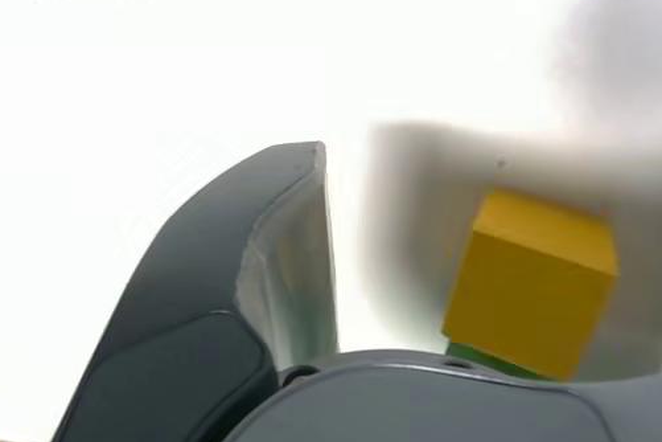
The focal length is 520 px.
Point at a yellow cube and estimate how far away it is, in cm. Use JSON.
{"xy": [534, 281], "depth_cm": 15.1}
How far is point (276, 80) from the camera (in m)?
0.209
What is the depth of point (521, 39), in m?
0.166
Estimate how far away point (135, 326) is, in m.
0.074
